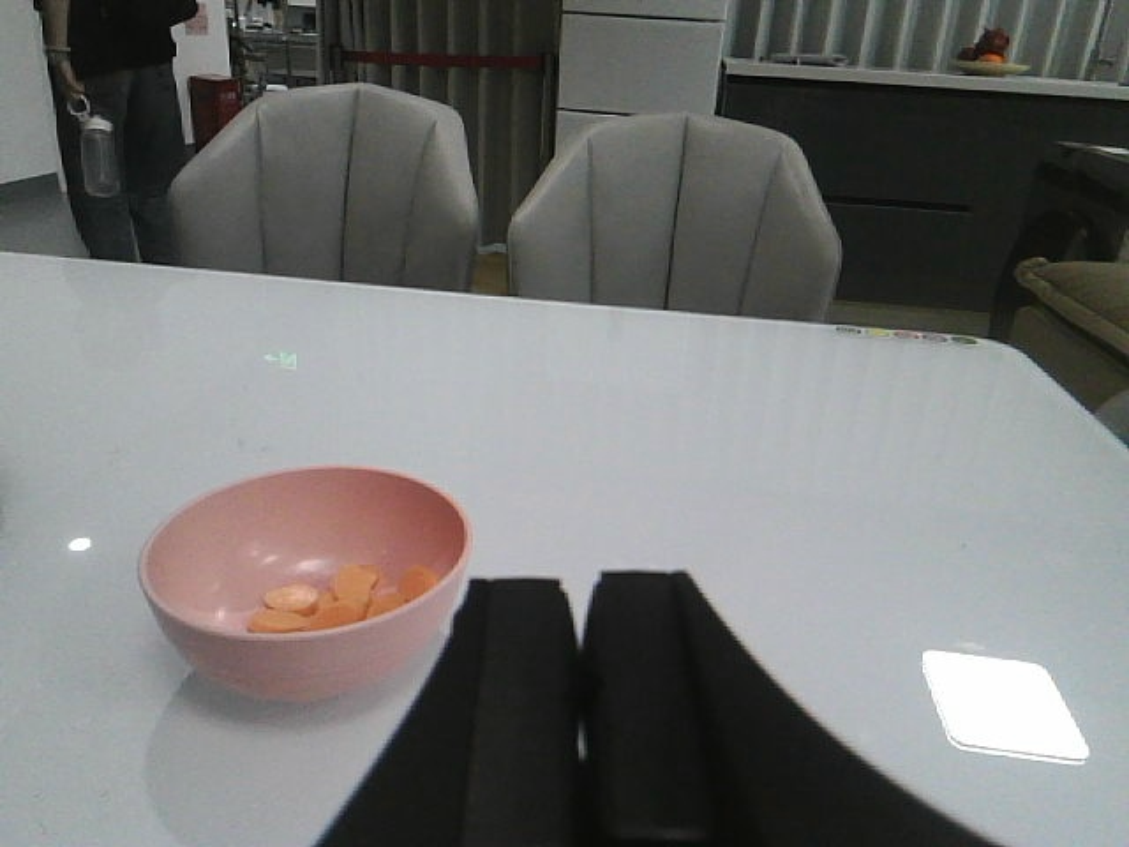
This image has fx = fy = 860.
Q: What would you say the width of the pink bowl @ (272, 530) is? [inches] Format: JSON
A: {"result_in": 5.0}
